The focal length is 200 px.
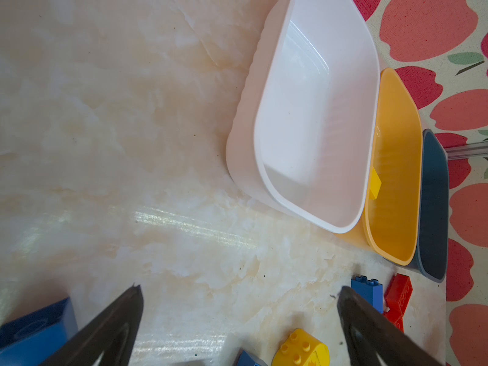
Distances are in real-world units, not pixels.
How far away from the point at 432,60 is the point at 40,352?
72.9 cm

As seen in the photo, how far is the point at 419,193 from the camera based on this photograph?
33.3cm

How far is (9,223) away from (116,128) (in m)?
0.080

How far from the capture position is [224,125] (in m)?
0.206

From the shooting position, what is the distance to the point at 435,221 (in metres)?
0.430

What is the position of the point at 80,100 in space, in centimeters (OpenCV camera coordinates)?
(-11.4, -5.4, 13.9)

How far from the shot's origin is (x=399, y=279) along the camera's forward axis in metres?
0.402

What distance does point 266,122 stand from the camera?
23.5 centimetres

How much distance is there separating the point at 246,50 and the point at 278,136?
0.317 feet

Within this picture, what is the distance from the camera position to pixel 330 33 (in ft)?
0.876

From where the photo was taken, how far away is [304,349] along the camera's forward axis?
0.223 m

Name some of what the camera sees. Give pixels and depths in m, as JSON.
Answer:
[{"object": "white container", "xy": [311, 121], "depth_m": 0.284}]

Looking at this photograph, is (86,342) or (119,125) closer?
(86,342)

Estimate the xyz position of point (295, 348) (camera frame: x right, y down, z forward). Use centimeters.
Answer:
(5.6, 16.9, 22.9)

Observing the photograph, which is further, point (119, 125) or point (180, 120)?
point (180, 120)

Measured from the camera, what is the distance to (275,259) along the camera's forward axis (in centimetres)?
23.7

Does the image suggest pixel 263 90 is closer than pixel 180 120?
Yes

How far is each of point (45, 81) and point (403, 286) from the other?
0.553 metres
